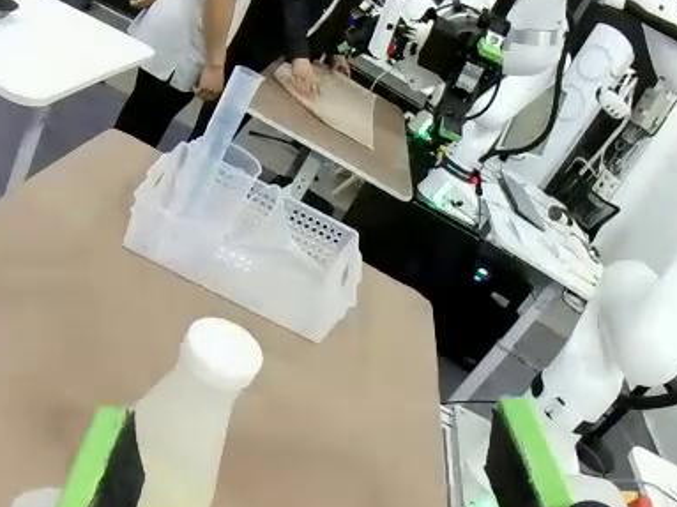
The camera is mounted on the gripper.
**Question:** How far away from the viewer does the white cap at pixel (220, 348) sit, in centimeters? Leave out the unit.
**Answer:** 39.3

